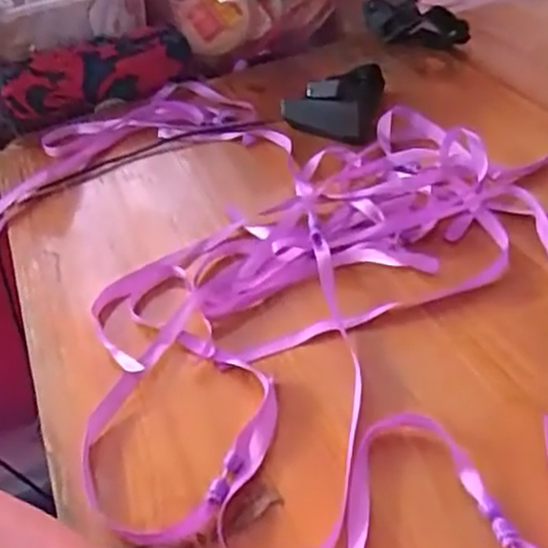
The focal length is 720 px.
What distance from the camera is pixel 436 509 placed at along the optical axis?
0.331 m

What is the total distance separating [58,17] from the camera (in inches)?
27.73

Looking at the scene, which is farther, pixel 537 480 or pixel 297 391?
pixel 297 391

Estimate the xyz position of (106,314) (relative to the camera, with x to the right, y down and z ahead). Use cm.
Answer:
(-10.8, 2.5, 46.4)

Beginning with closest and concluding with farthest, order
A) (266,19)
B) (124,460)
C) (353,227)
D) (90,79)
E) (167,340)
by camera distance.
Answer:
1. (124,460)
2. (167,340)
3. (353,227)
4. (90,79)
5. (266,19)

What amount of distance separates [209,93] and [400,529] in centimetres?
46.5

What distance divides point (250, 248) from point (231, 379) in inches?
4.36

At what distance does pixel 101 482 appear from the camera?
37.5 cm

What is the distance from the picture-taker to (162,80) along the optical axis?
0.687 meters

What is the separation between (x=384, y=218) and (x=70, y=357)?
219 mm

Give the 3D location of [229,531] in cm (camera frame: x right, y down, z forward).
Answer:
(-2.1, 11.7, 33.7)

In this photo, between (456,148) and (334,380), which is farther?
(456,148)

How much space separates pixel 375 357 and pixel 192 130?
302 millimetres

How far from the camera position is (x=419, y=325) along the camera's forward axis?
0.423m

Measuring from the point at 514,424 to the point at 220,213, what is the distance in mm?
253

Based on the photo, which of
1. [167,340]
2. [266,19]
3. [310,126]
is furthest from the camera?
[266,19]

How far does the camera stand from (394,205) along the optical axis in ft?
1.582

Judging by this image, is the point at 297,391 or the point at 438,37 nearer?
the point at 297,391

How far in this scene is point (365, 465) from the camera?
1.112ft

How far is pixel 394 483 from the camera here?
346mm

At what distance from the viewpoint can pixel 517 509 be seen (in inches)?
13.29

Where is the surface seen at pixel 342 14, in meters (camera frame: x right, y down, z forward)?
(0.079, -0.299, 0.811)

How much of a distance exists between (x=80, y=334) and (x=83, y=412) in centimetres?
6.4
